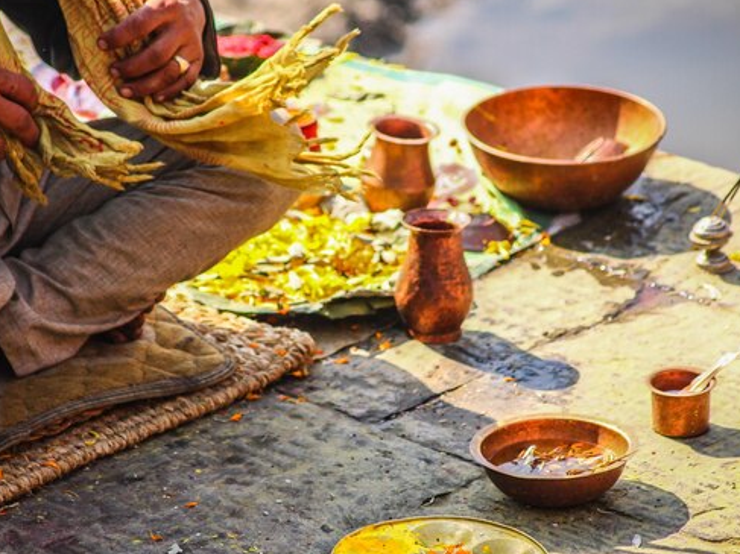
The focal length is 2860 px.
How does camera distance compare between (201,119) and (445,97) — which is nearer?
(201,119)

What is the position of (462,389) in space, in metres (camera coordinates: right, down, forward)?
(0.26, 0.31, 7.97)

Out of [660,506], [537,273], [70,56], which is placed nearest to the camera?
[660,506]

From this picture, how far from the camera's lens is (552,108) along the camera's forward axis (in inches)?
423

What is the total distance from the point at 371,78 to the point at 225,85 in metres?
4.77

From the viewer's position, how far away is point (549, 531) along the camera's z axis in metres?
6.42

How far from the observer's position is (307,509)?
6.73 meters

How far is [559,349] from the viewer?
8.40 m

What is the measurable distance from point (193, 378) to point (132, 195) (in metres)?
0.53

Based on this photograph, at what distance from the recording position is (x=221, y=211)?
7785 millimetres

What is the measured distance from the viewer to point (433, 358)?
8339 mm

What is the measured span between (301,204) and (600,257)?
4.09 feet

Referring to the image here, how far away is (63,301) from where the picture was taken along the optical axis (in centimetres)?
750

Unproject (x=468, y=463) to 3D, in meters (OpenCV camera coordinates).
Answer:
(0.25, 0.47, 7.12)

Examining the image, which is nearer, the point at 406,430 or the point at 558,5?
the point at 406,430

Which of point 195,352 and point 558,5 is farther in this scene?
point 558,5

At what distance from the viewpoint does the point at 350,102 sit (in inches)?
459

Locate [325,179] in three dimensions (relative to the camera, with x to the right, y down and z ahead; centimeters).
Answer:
(-11, -25, 724)

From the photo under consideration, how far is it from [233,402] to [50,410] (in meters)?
0.71

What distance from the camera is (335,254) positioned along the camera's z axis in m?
9.37

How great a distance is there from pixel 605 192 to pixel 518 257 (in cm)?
44

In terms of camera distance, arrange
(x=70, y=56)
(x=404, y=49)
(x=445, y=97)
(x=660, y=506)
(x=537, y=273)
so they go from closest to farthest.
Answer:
(x=660, y=506) → (x=70, y=56) → (x=537, y=273) → (x=445, y=97) → (x=404, y=49)

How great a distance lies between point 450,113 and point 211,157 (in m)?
4.12
